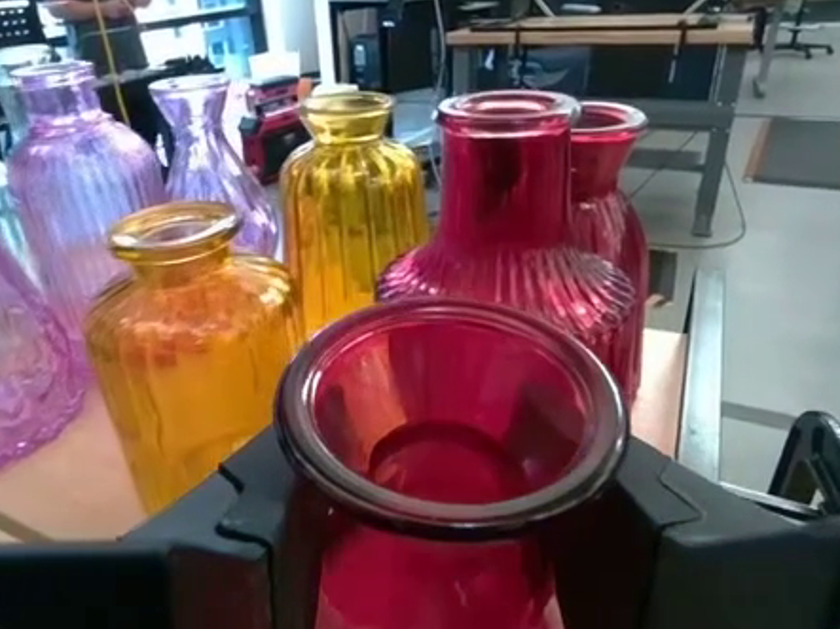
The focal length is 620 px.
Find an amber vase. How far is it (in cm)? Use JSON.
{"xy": [192, 328], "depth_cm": 16.1}
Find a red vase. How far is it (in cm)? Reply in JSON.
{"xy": [605, 226], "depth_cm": 18.4}
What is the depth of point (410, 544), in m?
0.070
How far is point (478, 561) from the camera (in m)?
0.071
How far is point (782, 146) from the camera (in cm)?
367.3
